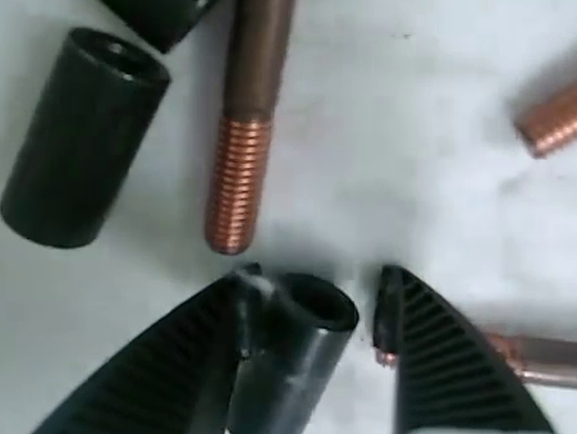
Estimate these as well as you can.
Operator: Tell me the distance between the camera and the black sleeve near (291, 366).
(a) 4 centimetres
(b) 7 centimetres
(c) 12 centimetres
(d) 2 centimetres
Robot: c
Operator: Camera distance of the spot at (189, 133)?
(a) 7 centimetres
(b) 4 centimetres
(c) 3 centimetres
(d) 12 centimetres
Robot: d
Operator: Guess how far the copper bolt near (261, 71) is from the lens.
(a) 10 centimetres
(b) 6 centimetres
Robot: a
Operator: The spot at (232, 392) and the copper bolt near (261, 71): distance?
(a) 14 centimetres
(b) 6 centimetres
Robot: b
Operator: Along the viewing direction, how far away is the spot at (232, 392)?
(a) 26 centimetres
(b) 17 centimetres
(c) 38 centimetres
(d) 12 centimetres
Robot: d
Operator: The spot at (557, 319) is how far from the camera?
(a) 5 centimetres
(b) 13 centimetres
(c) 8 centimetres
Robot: b
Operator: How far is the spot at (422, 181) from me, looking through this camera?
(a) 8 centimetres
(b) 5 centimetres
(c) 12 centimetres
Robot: c
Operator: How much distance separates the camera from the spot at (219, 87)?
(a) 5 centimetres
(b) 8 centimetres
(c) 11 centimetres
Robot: c
